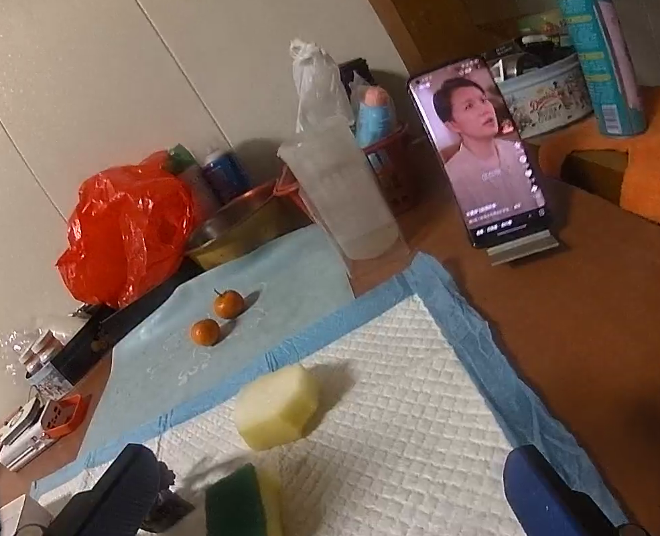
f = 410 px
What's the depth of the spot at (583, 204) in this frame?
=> approx. 32.1 cm
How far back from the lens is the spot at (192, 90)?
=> approx. 74.4 cm
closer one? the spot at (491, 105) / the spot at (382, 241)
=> the spot at (491, 105)
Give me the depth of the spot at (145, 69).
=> approx. 70.7 cm
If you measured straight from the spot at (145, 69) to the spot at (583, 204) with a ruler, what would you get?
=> approx. 78.9 cm
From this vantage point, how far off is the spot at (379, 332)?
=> approx. 32.3 cm
